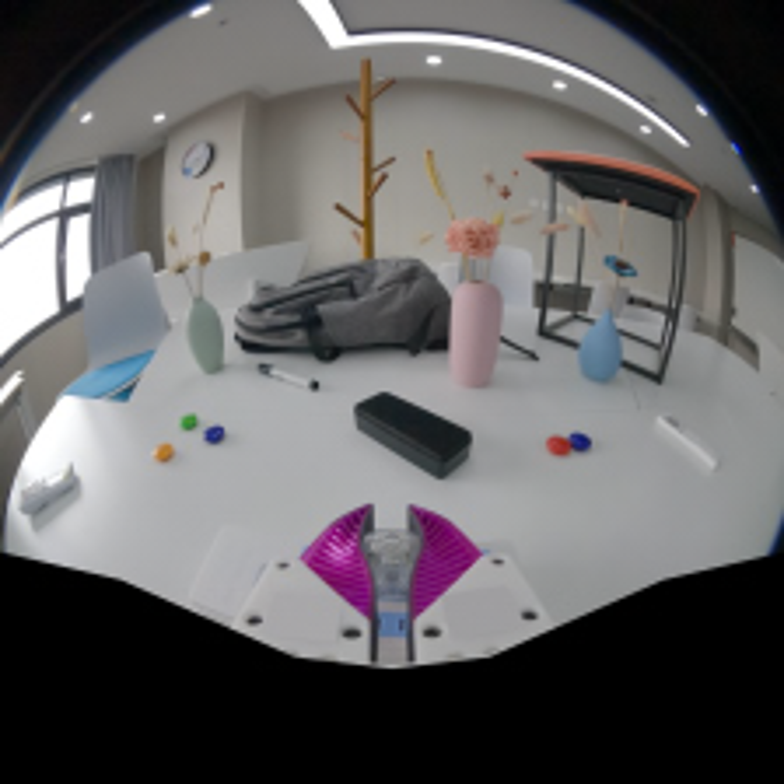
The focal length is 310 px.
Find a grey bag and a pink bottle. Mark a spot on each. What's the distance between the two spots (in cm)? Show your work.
Grey bag: pixel (376, 299), depth ≈ 54.2 cm
Pink bottle: pixel (477, 306), depth ≈ 40.0 cm
Offset across the image ≈ 15.5 cm
Depth offset = 54.2 - 40.0 = 14.2 cm
Distance = √(offset across the image² + depth offset²) = √(15.5² + 14.2²) = 21.0 cm
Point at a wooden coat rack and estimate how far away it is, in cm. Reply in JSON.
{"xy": [372, 183], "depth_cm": 93.5}
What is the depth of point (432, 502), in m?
0.263
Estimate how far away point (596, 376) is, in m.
0.470
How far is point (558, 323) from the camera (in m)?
0.747
